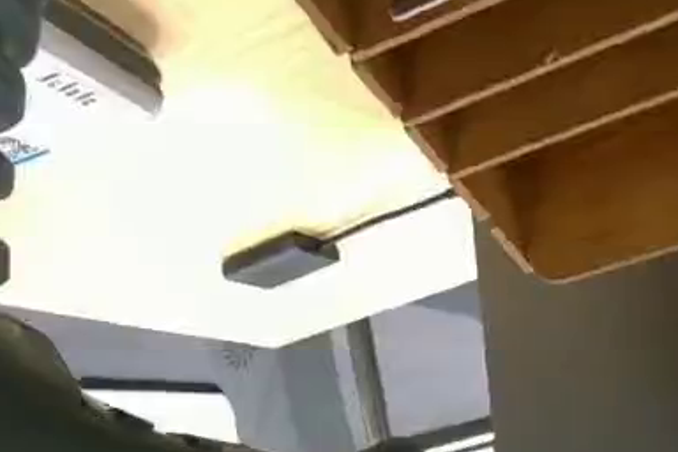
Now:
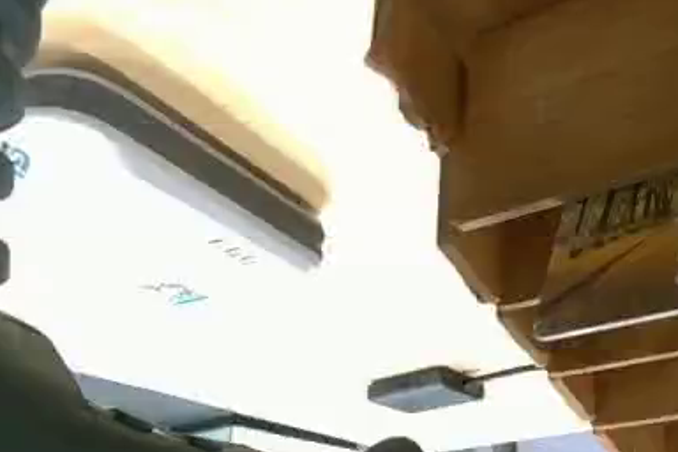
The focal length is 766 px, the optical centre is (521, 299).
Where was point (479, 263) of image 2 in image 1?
[329, 12]
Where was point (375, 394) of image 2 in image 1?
[230, 270]
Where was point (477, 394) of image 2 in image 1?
[332, 256]
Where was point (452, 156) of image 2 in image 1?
out of view
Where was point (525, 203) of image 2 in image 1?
out of view
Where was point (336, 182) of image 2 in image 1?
[165, 12]
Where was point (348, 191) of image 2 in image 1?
[179, 21]
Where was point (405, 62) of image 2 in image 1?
out of view
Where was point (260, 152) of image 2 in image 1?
out of view
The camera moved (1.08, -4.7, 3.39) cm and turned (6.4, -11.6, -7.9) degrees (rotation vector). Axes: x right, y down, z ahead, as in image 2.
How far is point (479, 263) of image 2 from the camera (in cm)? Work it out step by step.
In image 1: (329, 12)
Lens distortion: small
With the camera's turn undone = (329, 12) rotated by (-6.4, 11.6, 7.9) degrees = (524, 100)
Disparity in y = 100 − 263 = -163 px
Pixels from centre = 100 − 299 = -199 px
Depth = (focal length × move down − pixels from centre × move ahead) / disparity = (766 × (-4.7) − (-199) × 3.39) / (-163) = (-3600.2 − (-674.61)) / (-163) = -2925.59 / (-163) = 17.9 cm
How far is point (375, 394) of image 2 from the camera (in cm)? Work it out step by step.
In image 1: (230, 270)
Lens distortion: small
With the camera's turn undone = (230, 270) rotated by (-6.4, 11.6, 7.9) degrees = (397, 328)
Disparity in y = 328 − 394 = -66 px
Pixels from centre = 328 − 299 = 29 px
Depth = (focal length × move down − pixels from centre × move ahead) / disparity = (766 × (-4.7) − 29 × 3.39) / (-66) = (-3600.2 − 98.31) / (-66) = -3698.51 / (-66) = 56.0 cm
